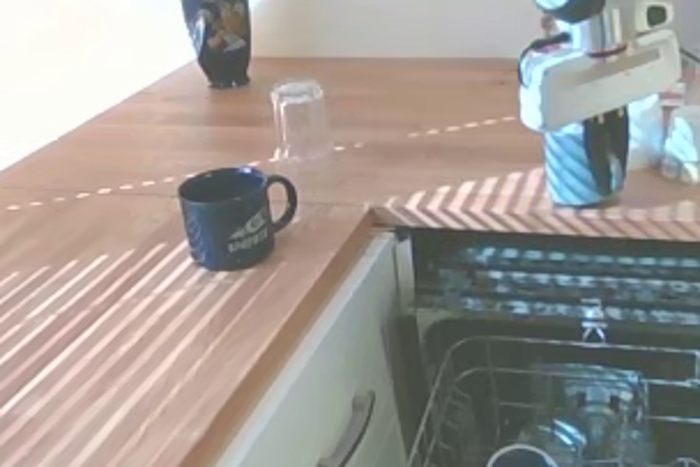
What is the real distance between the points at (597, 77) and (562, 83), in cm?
4.4
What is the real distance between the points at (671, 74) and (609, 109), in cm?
8.7
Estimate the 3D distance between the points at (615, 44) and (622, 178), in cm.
16.1
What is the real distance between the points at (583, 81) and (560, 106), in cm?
3.9
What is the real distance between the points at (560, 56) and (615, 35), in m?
0.061
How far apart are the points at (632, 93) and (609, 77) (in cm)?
3.8
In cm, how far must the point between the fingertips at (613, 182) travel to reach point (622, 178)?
1.4
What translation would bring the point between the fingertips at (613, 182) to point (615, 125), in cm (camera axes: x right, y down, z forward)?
-0.4, -6.4, -3.2
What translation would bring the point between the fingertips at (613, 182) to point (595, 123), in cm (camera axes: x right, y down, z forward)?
-3.0, -6.6, -4.5
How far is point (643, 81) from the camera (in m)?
1.018
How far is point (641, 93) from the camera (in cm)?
102.1
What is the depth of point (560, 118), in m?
0.978
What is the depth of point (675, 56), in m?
1.027
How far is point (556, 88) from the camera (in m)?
0.970
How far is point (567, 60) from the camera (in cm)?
96.6
